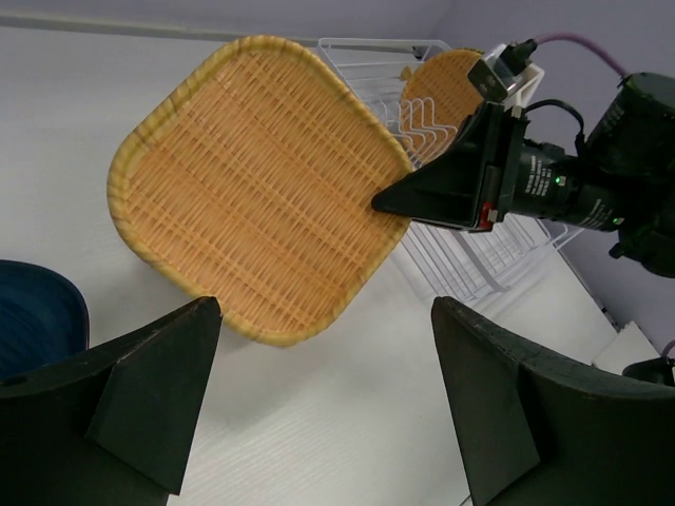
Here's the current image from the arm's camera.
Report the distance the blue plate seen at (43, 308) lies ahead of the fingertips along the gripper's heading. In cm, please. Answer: 9.3 cm.
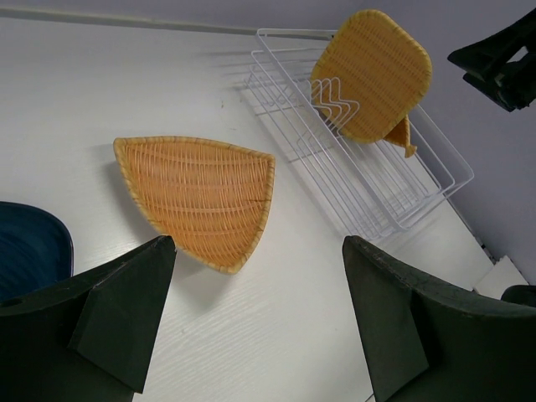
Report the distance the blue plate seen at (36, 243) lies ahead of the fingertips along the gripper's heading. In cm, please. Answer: 9.4 cm.
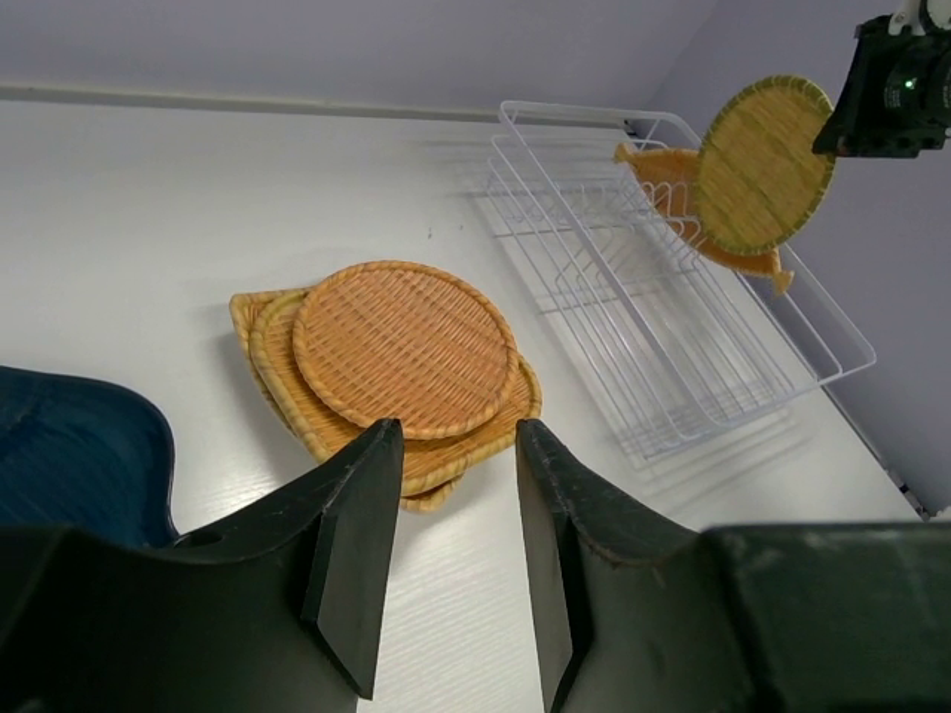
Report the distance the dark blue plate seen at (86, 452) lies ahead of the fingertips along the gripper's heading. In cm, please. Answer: 10.4 cm.
